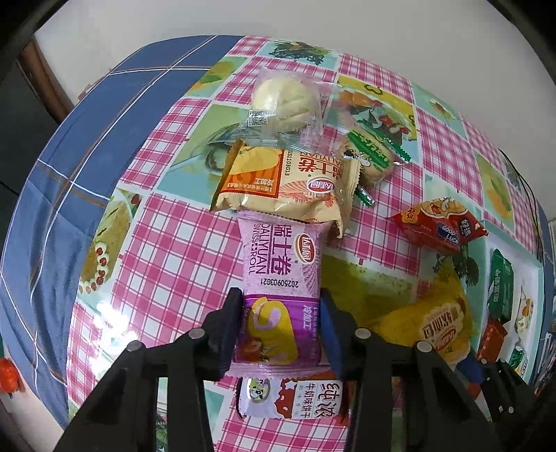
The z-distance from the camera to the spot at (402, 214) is 16 centimetres.
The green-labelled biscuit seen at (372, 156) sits 16 centimetres from the camera.
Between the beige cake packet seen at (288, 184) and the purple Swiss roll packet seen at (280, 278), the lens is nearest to the purple Swiss roll packet.
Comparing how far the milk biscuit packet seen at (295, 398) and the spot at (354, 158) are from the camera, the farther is the spot at (354, 158).
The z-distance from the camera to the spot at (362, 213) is 17 centimetres.
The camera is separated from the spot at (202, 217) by 16 centimetres.
